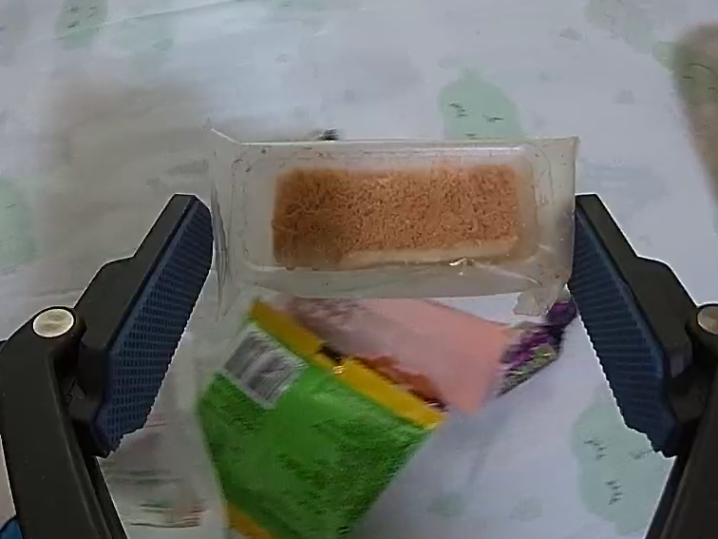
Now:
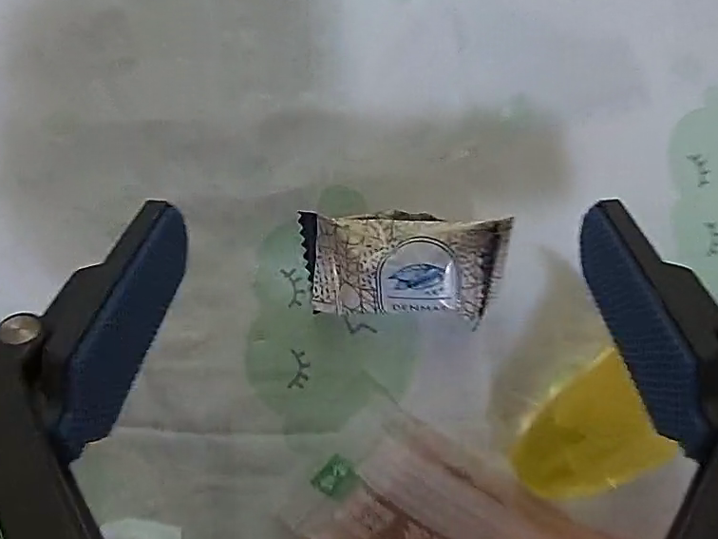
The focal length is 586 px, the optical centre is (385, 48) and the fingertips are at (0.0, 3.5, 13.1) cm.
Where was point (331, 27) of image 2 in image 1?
[252, 78]
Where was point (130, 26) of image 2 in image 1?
[148, 93]
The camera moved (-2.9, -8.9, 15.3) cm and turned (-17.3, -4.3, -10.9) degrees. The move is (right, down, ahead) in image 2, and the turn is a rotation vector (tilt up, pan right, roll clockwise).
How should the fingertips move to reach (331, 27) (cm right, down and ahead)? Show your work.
Same point in image 1: (252, 78)
Lens distortion: small
With the camera's turn undone = (252, 78) rotated by (17.3, 4.3, 10.9) degrees = (307, -123)
Parallax in y = -123 - 27 = -150 px
Pixels from centre = -123 - 48 = -171 px
Depth = (focal length × move down - pixels from centre × move ahead) / parallax = (586 × (-8.9) - (-171) × 15.3) / (-150) = (-5215.4 - (-2616.3)) / (-150) = -2599.1 / (-150) = 17.3 cm
Right of the camera = (x - centre x) × depth / focal length = (331 - 385) × 17.3 / 586 = -1.6 cm
Down from the camera = (y - centre y) × depth / focal length = (27 - 48) × 17.3 / 586 = -0.6 cm
From the fingertips = (right, down, depth) - fingertips = (-1.6, -0.6, 17.3) - (0.0, 3.5, 13.1) = (-1.6, -4.1, 4.2) cm
Between the fingers? no
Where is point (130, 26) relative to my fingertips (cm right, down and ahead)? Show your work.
Same point in image 1: (148, 93)
Lens distortion: noticeable, but triangulation still works here
With the camera's turn undone = (148, 93) rotated by (17.3, 4.3, 10.9) degrees = (204, -127)
Parallax in y = -127 - 26 = -153 px
Pixels from centre = -127 - 48 = -175 px
Depth = (focal length × move down - pixels from centre × move ahead) / parallax = (586 × (-8.9) - (-175) × 15.3) / (-153) = (-5215.4 - (-2677.5)) / (-153) = -2537.9 / (-153) = 16.6 cm
Right of the camera ≈ -7.8 cm
Down from the camera ≈ -0.7 cm
From the fingertips = (right, down, depth) - fingertips = (-7.8, -0.7, 16.6) - (0.0, 3.5, 13.1) = (-7.8, -4.2, 3.5) cm
Between the fingers? no
